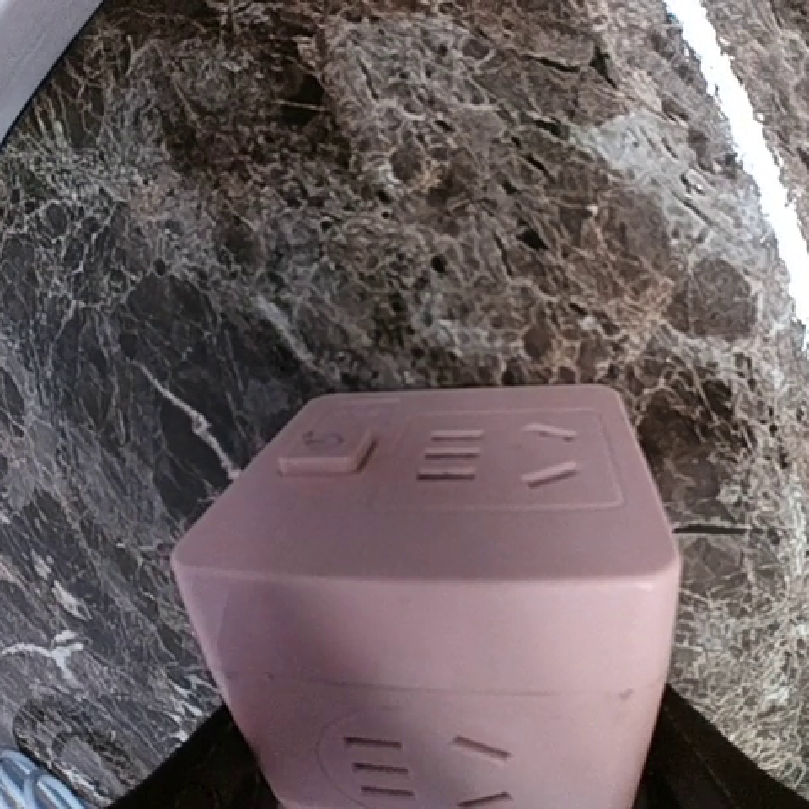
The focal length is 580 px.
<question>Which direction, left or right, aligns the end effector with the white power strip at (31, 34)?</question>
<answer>Left.</answer>
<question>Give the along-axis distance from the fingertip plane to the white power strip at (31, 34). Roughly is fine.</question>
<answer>~4 cm.</answer>
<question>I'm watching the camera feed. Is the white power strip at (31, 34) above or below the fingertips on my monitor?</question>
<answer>Above.</answer>
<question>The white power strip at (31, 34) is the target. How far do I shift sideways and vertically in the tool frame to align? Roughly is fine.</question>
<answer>9 cm to the left, 12 cm up.</answer>
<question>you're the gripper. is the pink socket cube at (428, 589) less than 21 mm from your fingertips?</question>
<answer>No.</answer>
